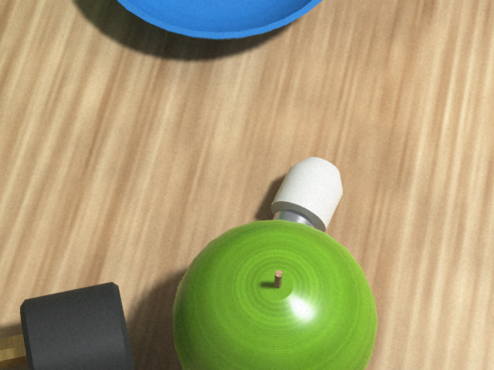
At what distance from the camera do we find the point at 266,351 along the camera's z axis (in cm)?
44.5

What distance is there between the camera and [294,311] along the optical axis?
0.45m

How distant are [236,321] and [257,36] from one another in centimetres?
17.2

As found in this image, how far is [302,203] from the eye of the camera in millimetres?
514

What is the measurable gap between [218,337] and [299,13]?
165 mm

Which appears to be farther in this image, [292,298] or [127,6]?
[127,6]

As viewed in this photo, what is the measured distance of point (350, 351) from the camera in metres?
0.46

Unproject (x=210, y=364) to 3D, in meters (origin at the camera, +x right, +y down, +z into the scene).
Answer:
(-0.013, 0.062, 0.454)

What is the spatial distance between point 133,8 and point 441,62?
136mm

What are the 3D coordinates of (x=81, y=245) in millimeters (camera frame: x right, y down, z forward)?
(-67, 25, 531)

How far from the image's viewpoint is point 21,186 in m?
0.54

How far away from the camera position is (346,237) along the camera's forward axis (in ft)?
1.75

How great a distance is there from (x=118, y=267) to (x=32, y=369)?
0.247 feet

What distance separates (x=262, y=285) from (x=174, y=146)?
0.394 feet

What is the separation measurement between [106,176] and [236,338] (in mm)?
126

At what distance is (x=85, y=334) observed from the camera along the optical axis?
0.47 metres

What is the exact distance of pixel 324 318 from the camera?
1.472ft

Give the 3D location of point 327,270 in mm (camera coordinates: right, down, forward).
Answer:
(28, 30, 457)

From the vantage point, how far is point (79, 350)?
465 mm

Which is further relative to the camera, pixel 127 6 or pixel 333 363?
pixel 127 6
